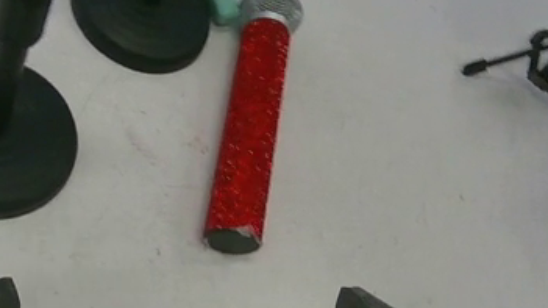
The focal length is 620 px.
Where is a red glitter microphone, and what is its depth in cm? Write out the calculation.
Position in the image: (270, 7)
Endpoints: (226, 112), (279, 121)
Apparent size = √((279 - 226)² + (121 - 112)²) = 54 px
Actual size ≈ 3.8 cm
Distance = focal length · actual size / apparent size = 620 · 3.8 / 54 = 43.6 cm
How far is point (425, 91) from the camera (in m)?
0.58
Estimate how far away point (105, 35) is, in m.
0.43
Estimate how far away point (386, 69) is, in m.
0.56
